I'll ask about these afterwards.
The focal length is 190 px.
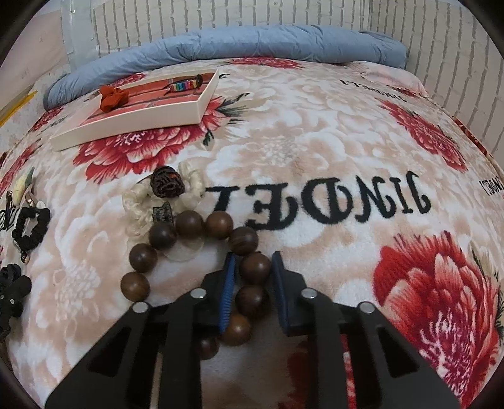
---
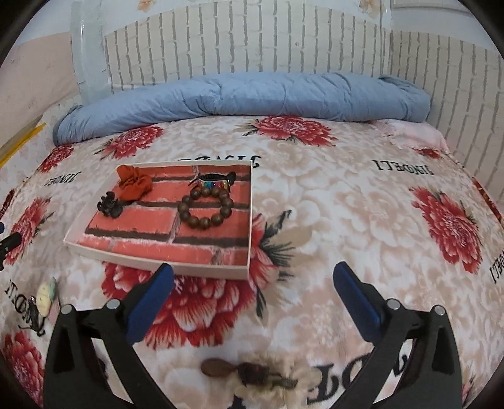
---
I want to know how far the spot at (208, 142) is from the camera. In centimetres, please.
51.6 centimetres

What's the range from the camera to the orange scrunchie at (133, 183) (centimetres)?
33.5 centimetres

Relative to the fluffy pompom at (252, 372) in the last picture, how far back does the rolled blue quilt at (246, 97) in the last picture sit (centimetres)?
50.8 centimetres

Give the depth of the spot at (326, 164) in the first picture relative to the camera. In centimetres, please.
18.1 centimetres

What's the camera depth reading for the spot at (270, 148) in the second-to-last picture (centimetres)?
20.4 centimetres

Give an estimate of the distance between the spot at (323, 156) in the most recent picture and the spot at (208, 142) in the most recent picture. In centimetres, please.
31.3 centimetres

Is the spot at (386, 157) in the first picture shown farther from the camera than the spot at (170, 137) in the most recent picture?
no

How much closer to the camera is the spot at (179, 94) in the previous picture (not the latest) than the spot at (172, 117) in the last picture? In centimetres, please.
34.6 centimetres

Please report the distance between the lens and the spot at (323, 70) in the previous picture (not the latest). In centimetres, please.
51.9 centimetres

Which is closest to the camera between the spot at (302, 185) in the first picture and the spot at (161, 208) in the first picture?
the spot at (161, 208) in the first picture

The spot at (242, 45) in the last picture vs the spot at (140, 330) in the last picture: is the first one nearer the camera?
no

